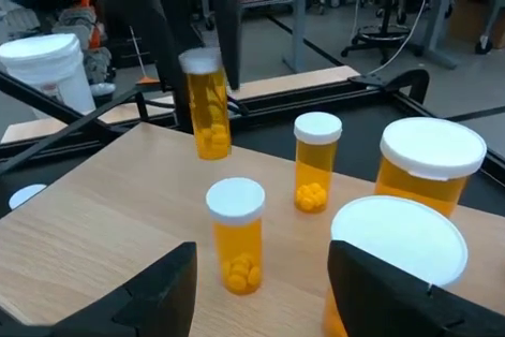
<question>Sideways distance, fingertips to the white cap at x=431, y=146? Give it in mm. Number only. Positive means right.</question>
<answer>85</answer>
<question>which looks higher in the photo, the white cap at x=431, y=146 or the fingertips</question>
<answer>the white cap at x=431, y=146</answer>
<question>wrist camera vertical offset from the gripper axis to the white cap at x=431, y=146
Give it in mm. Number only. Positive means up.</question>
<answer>20</answer>
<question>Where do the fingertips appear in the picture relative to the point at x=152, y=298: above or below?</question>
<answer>above</answer>
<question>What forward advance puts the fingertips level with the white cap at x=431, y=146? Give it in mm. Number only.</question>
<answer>64</answer>
